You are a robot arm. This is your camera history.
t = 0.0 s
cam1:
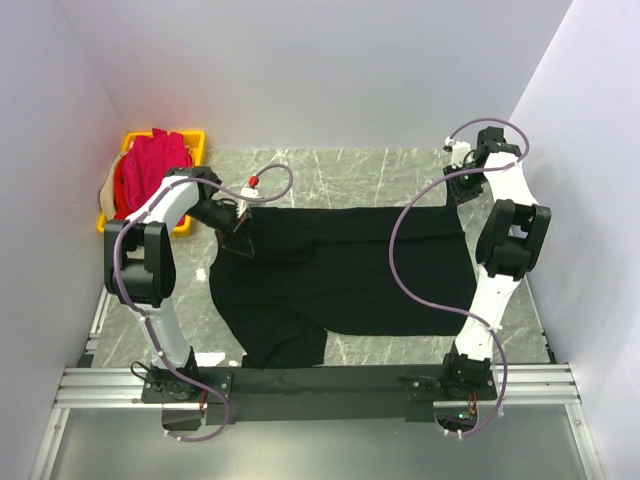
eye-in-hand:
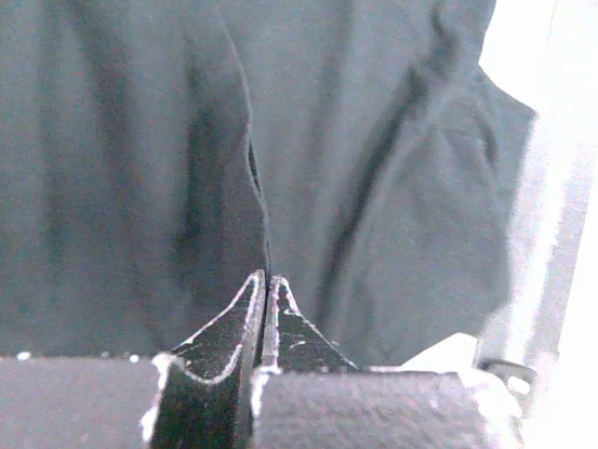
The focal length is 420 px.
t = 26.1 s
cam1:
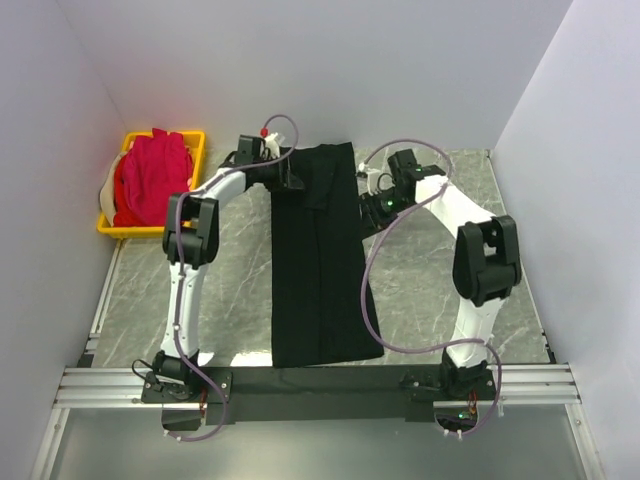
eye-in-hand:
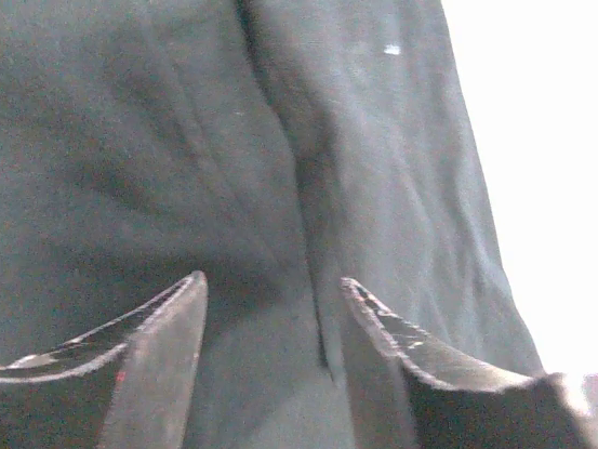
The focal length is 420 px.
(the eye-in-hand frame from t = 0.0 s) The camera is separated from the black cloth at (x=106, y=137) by 20.6 cm.
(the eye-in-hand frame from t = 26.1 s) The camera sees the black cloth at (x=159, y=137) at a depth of 14.3 cm.
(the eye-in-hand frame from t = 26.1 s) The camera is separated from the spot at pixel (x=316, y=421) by 18.7 cm.
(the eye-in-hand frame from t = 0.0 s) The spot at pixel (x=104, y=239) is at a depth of 20.9 cm.
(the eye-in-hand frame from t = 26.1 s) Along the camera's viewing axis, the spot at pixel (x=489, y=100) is 28.0 cm out.
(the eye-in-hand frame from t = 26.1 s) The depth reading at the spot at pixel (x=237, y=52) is 15.3 cm.
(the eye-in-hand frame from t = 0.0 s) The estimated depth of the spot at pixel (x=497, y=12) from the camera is 34.1 cm.
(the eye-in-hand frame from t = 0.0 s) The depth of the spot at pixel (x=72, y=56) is 19.7 cm.
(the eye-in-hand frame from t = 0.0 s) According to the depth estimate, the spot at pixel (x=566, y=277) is 40.4 cm from the camera.
